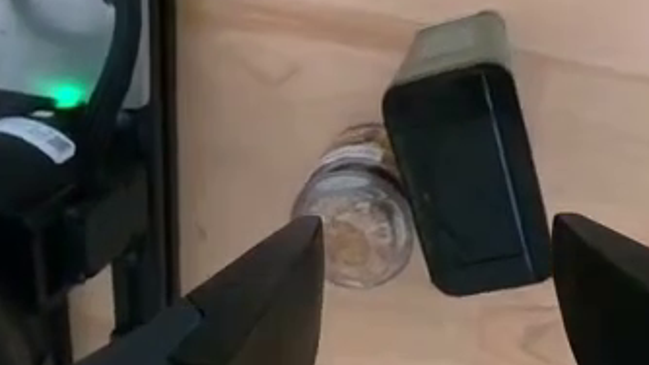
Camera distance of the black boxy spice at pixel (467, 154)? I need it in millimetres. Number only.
146
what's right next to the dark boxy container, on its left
a clear round jar
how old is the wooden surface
can't tell from the photo
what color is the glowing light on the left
green
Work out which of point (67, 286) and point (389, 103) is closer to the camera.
point (389, 103)
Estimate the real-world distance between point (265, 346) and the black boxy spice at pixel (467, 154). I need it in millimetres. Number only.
84
